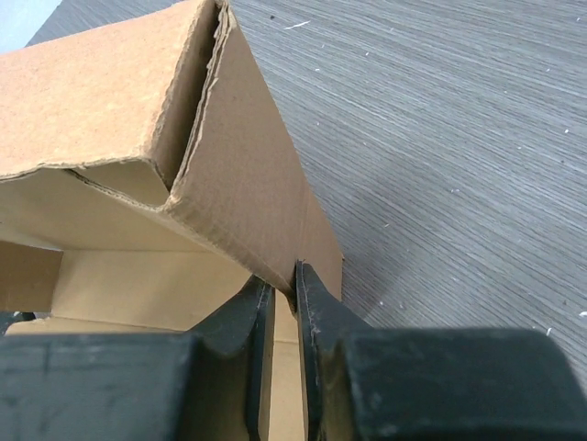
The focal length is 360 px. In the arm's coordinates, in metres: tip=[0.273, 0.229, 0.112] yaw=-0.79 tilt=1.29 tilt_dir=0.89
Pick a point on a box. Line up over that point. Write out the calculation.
Box: at (149, 161)
Going straight down, the gripper lands at: (283, 267)
Offset right in the image ~ 0.008 m (measured in the arm's xy plane; from this camera angle, the point appears left of the landing spot)
Offset up in the image ~ -0.003 m
Image right, in the arm's axes = (cos(yaw), sin(yaw)) = (cos(-0.79), sin(-0.79)) = (0.704, -0.710)
Image up, in the arm's axes = (-sin(yaw), cos(yaw)) = (0.710, 0.704)
Move = offset right * image right + offset up * image up = 0.008 * (0.704, -0.710) + (-0.003) * (0.710, 0.704) = (0.004, -0.008) m
Target = tip + move = (0.273, 0.229) + (0.004, -0.008) = (0.277, 0.221) m
Length of the move = sqrt(0.004**2 + (-0.008)**2) = 0.009 m
Lined up before moving (within 0.02 m)? 0.009 < 0.02, so yes
